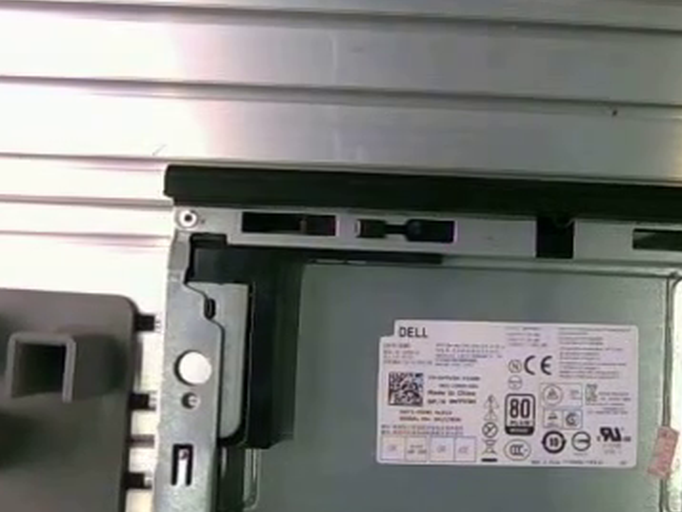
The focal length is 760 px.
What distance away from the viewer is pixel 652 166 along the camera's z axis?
0.370m

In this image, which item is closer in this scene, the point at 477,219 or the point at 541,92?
the point at 477,219

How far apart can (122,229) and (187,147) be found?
0.052m

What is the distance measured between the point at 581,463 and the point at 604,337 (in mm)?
37

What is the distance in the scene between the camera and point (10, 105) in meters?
0.404

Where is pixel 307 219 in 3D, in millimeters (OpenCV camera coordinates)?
(-9, -10, 215)

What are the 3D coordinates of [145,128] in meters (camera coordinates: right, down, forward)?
(-0.097, -0.064, 0.396)

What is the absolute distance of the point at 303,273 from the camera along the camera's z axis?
0.222 metres

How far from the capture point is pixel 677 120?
37.0cm

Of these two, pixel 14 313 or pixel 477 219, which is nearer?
pixel 477 219

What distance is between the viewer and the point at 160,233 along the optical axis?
391 millimetres

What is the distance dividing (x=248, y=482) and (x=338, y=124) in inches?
8.44

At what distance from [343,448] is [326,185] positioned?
76 millimetres

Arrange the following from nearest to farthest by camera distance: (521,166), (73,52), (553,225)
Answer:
(553,225) < (521,166) < (73,52)

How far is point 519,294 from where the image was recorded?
0.216 m

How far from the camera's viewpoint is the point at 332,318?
221 mm

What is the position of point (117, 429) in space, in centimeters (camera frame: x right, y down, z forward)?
(-10.9, 8.5, 38.0)

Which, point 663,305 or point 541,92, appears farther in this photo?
point 541,92

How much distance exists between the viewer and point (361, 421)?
0.218 metres

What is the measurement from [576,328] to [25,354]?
25.0 centimetres

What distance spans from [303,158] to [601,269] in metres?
0.204

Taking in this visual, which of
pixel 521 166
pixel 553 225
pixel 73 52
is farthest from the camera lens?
pixel 73 52

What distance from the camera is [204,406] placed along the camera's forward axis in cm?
20.8
